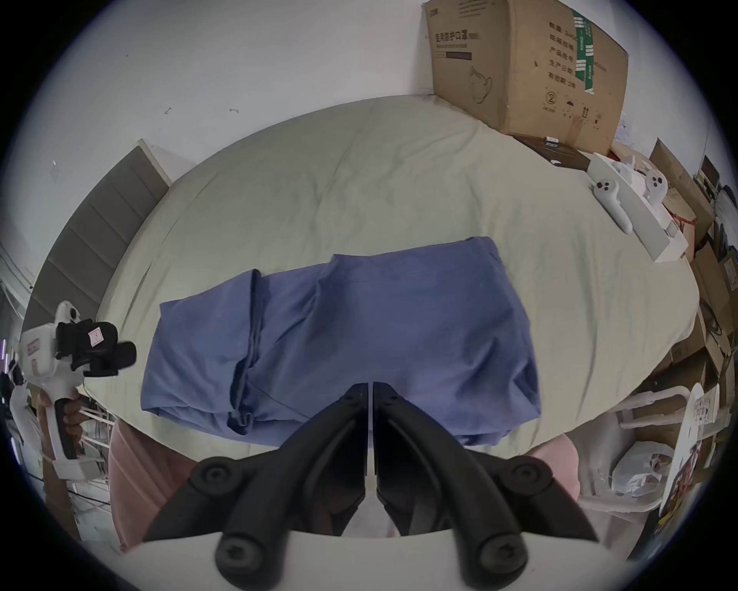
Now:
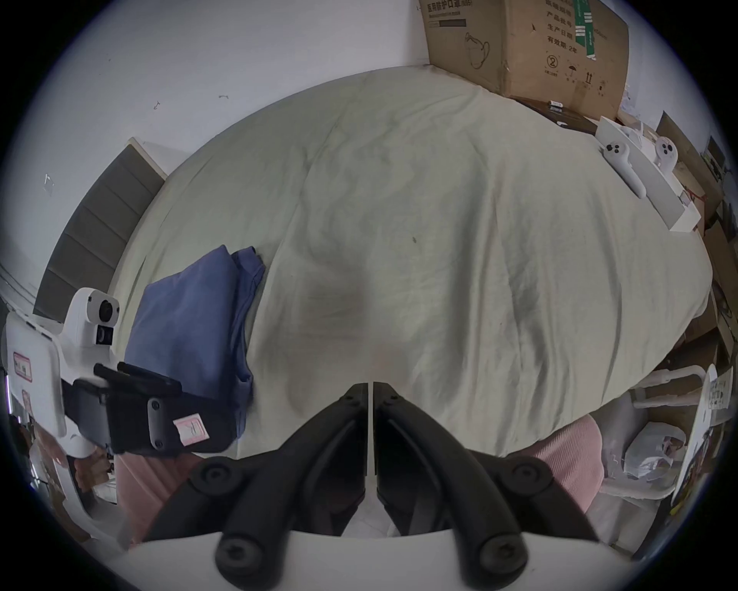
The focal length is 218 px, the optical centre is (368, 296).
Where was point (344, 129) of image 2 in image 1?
[352, 164]
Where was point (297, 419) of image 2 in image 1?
hidden
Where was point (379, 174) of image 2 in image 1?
[384, 213]
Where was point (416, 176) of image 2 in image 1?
[417, 218]
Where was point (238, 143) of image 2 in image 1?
[247, 162]
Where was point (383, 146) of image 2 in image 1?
[388, 185]
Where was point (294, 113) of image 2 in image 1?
[303, 139]
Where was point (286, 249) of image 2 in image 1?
[298, 278]
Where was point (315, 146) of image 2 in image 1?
[325, 178]
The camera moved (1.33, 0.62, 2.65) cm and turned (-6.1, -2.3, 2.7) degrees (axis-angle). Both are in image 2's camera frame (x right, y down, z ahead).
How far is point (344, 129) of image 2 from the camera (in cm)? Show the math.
In image 1: (352, 164)
Lens distortion: too large to triangulate
Depth ~ 30.6 cm
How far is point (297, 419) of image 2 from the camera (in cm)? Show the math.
In image 1: hidden, so can't triangulate
Depth ~ 14.2 cm
